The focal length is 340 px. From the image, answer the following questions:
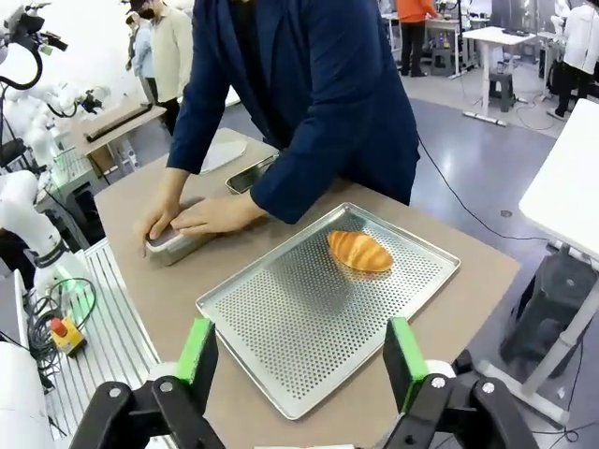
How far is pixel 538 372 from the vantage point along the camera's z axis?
2.965ft

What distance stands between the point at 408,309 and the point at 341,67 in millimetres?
437

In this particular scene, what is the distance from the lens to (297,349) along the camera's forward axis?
0.519 meters

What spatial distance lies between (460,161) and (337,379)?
2.486 meters

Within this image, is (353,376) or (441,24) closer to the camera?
(353,376)

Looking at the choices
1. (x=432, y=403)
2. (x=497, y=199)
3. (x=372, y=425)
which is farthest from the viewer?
(x=497, y=199)

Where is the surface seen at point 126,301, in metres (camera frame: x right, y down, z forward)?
(-0.490, 0.200, 0.854)

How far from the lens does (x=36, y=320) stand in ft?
2.627

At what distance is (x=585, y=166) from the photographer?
0.746m

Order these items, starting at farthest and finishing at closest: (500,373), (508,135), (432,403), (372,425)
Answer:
(508,135), (500,373), (372,425), (432,403)

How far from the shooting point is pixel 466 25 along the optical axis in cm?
380.0

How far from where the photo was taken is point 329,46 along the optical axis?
1.788ft

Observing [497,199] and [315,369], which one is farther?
[497,199]

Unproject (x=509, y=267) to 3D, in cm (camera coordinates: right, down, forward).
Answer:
(39.5, 6.9, 55.6)

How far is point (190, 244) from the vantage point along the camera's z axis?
0.733 meters

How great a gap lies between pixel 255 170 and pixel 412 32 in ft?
12.930

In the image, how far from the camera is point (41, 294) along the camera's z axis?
2.772 ft

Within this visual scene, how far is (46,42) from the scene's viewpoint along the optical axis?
0.636 m

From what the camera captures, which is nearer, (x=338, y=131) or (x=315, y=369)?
(x=315, y=369)

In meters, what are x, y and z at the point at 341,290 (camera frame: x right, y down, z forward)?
(0.071, 0.107, 0.595)

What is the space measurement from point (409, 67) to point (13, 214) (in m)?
4.583

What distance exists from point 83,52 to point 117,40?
1.276ft

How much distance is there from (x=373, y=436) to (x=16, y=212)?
101.0 cm
